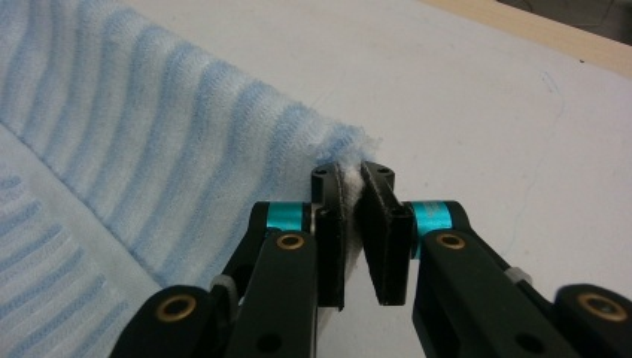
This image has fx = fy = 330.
How far does the camera sit from the towel at column 185, row 140 in mm? Roughly is fine.
I'd say 143 mm.
How far does the camera sit from the surface at column 571, row 188 in mm? Roughly is fine.
I'd say 176 mm.
How far does the camera sit from the surface at column 145, row 239 in mm? Roughly is fine.
I'd say 141 mm.
How far does the camera sit from the surface at column 491, row 73 in mm? Roughly is fine.
I'd say 223 mm.
How far does the camera sit from the surface at column 324, row 218 in mm? Roughly is fine.
I'd say 76 mm.
How far does the camera sit from the surface at column 379, row 322 in mm? Roughly is fine.
I'd say 141 mm.
What depth does the camera see the surface at column 304, row 211 at in mm? Roughly is fine.
Somewhere near 81 mm.
How far would I have to move to get from the surface at column 145, row 239 to the towel at column 185, row 140 in a straight line in mm? Roughly is fine.
Estimated: 47 mm.
